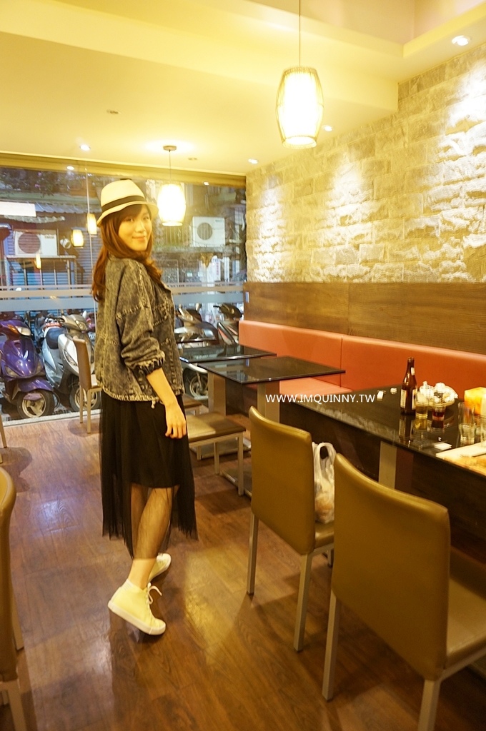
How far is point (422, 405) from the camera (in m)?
2.04
